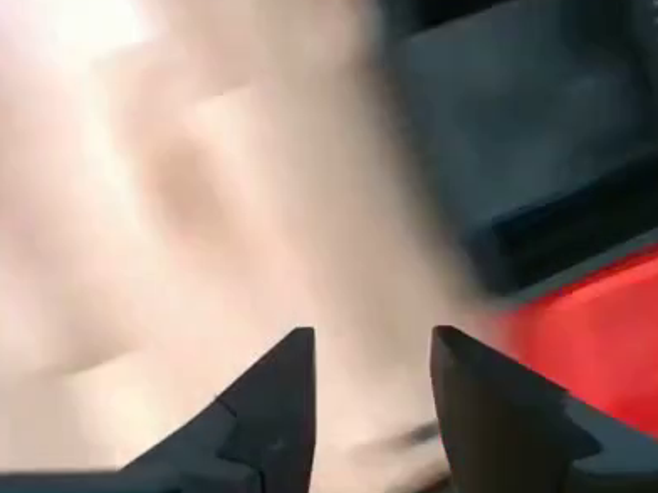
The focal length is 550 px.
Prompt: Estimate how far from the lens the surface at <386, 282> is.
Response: around 36 centimeters

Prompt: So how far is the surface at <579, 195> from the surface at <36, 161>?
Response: around 34 centimeters

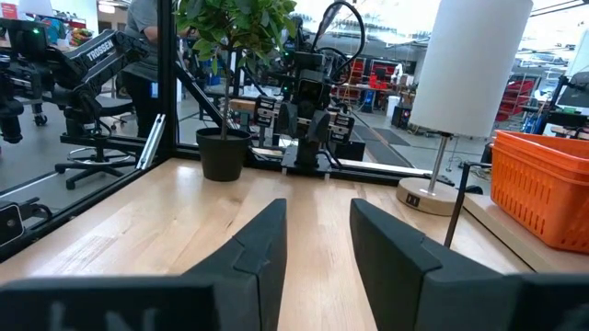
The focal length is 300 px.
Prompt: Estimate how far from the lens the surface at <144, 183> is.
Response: around 60 centimeters

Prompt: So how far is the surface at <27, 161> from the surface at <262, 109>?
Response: around 252 centimeters

